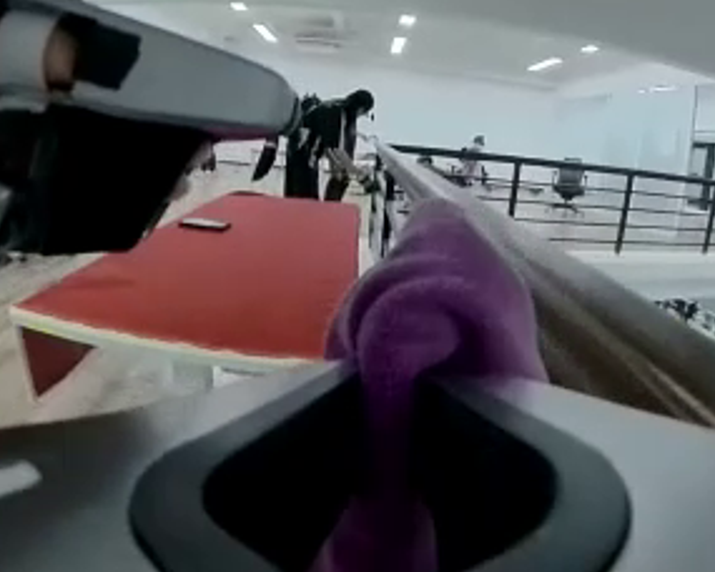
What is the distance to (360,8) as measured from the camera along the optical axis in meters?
2.429

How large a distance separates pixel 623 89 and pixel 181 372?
731.7cm

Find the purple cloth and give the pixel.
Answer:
(437,284)

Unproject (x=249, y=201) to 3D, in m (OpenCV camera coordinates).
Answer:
(-0.453, -0.334, 1.524)

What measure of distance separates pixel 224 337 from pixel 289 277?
10.90 inches

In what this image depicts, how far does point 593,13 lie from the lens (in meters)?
2.285

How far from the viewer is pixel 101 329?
1.897ft

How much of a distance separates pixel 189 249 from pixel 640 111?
6680 mm

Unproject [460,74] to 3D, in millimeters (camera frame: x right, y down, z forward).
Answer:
(2147, -4357, 6793)

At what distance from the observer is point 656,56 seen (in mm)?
2437

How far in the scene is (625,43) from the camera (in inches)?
94.78

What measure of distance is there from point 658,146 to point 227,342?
634.4 centimetres

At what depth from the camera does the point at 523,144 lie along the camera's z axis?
23.266ft

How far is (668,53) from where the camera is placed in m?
2.403

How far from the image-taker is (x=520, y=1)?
90.61 inches
